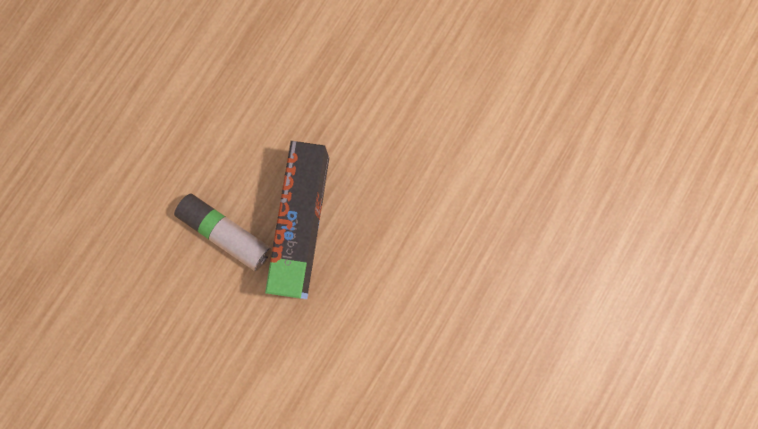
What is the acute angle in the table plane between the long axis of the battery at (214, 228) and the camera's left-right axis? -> 34°.
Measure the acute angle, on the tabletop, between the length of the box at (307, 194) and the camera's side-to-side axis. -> 82°.
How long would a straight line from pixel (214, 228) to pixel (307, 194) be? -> 5.1 cm.
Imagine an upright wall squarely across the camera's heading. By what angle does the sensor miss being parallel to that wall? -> 82°.
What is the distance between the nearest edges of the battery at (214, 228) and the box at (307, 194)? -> 0.4 cm.
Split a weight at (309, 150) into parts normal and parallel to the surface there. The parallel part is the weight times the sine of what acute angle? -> 0°.
